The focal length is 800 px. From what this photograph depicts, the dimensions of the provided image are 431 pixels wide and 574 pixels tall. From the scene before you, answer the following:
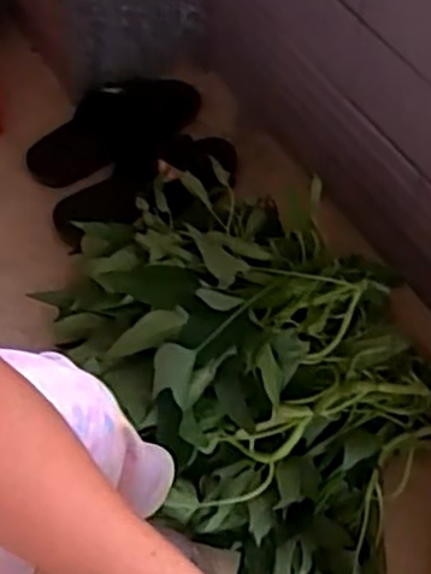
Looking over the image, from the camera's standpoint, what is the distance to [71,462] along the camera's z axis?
0.381 m

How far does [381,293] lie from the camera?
87.7 centimetres

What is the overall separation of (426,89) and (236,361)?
1.173 feet

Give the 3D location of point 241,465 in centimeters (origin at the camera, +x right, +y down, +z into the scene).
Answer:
(2.7, 18.5, 82.2)

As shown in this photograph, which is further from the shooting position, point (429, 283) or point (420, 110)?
point (429, 283)

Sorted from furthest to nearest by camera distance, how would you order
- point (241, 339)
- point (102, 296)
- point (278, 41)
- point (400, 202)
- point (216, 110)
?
point (216, 110) > point (278, 41) > point (400, 202) > point (102, 296) > point (241, 339)

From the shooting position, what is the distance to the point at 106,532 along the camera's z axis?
0.371 metres

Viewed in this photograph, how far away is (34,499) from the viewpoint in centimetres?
36.2

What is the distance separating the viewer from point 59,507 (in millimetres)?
366

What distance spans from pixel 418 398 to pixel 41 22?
774 millimetres

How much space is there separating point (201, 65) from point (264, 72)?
12.6 cm

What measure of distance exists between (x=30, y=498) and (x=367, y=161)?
0.782 metres

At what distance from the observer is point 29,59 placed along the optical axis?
4.230 feet

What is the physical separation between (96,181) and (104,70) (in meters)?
0.198

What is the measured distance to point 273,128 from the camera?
1.200 metres

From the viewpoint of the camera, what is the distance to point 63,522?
0.365m

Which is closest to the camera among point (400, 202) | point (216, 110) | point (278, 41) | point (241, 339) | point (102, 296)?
point (241, 339)

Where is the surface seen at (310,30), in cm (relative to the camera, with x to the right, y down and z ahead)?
(11.6, -31.7, 104.9)

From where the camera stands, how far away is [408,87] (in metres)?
0.921

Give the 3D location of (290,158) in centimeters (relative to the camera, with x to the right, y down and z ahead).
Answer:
(10.5, -18.0, 116.6)

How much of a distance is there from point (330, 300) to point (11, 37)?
0.786 m

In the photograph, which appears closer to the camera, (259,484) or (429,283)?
(259,484)

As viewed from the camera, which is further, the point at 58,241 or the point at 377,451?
the point at 58,241
